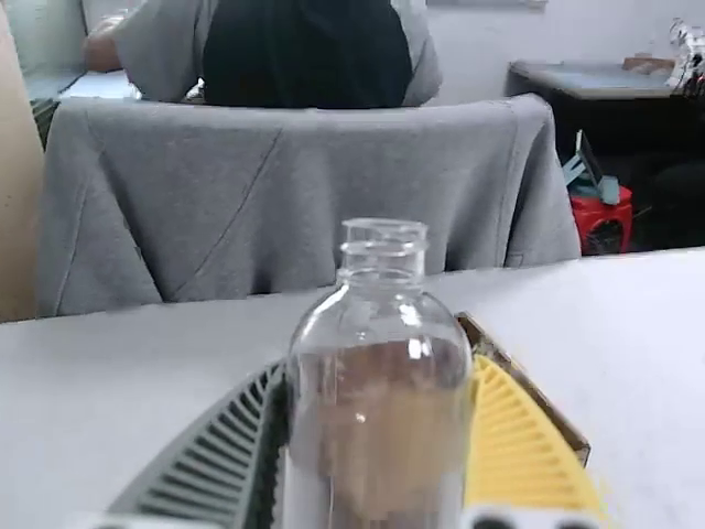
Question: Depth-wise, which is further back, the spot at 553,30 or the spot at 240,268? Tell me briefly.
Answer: Farther: the spot at 553,30

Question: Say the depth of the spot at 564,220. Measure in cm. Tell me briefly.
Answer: It's 53.5 cm away.

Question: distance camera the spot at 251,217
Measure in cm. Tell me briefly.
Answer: Around 47.0 cm.

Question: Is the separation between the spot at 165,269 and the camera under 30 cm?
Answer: no

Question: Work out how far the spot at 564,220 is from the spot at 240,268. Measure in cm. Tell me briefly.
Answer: Roughly 34.4 cm.

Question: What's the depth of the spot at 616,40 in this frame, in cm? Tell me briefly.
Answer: The spot at 616,40 sits about 242.3 cm away.

